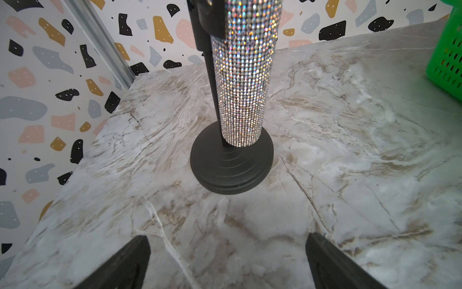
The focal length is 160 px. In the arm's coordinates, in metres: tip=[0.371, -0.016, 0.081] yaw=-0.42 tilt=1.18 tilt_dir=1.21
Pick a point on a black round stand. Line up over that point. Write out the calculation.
Black round stand: pixel (231, 162)
Spot straight below the gripper: (240, 260)
Offset right in the image ≈ -0.004 m
Offset up in the image ≈ 0.087 m
Image right, in the arm's axes = (cos(yaw), sin(yaw)) = (cos(-0.42), sin(-0.42)) = (0.913, -0.408)
Image up, in the arm's axes = (-sin(yaw), cos(yaw)) = (0.408, 0.913)
Move = offset right · image right + offset up · image up = -0.004 · (0.913, -0.408) + 0.087 · (0.408, 0.913) = (0.032, 0.081) m
New position = tip + move = (0.371, -0.016) + (0.032, 0.081) = (0.403, 0.065) m
Distance to move = √(0.032² + 0.081²) = 0.087 m
Lined up already (within 0.02 m)? 0.087 ≥ 0.02, so no
